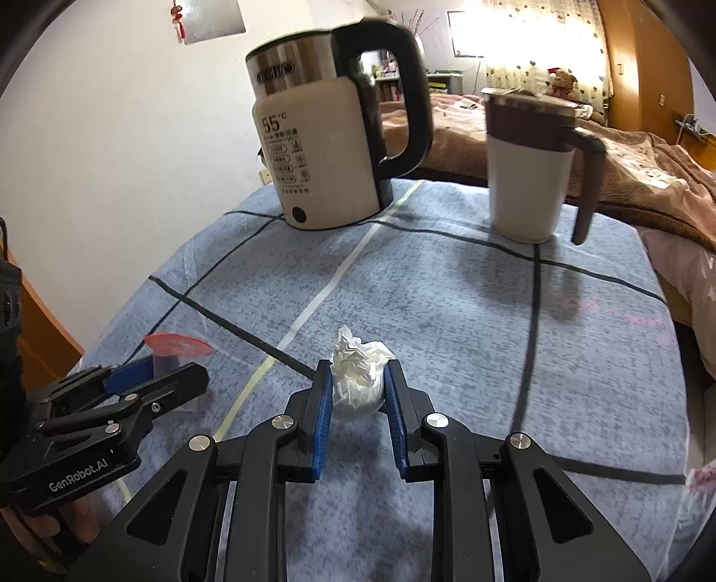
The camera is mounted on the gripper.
closer to camera (the brown lid at pixel <528, 123> vs the crumpled white tissue at pixel <354, 354>) = The crumpled white tissue
estimated 3D distance, the spot at pixel <565, 455> to the crumpled white tissue at pixel <354, 354> = 0.12 m
camera-nearest of the spot at pixel <336, 500> and the blue checked tablecloth at pixel <448, 305> = The spot at pixel <336, 500>
estimated depth of the spot at pixel <151, 413> = 0.09 m
